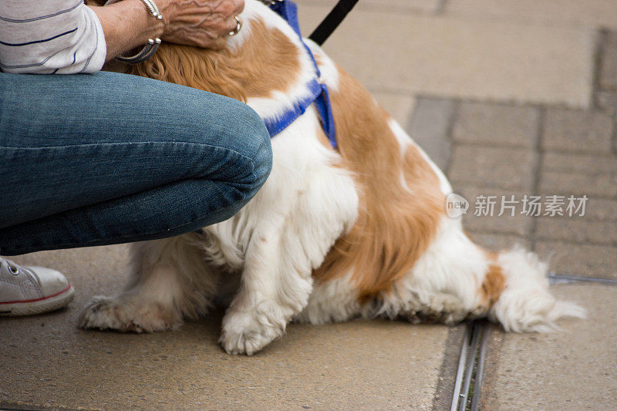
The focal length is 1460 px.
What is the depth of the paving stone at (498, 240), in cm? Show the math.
Endpoints: (471, 239), (530, 244)
Real span ≈ 26.5 cm
Span in the image = √((530 - 471)² + (244 - 239)²) = 59 px
Depth = focal length × real span / span in the image = 1460 × 26.5 / 59 = 655.8 cm
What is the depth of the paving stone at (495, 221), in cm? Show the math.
Endpoints: (462, 216), (532, 221)
Real span ≈ 33.2 cm
Span in the image = √((532 - 462)² + (221 - 216)²) = 70 px
Depth = focal length × real span / span in the image = 1460 × 33.2 / 70 = 692.5 cm
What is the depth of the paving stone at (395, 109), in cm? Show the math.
Endpoints: (373, 93), (407, 124)
Real span ≈ 29.0 cm
Span in the image = √((407 - 373)² + (124 - 93)²) = 46 px
Depth = focal length × real span / span in the image = 1460 × 29.0 / 46 = 920.4 cm
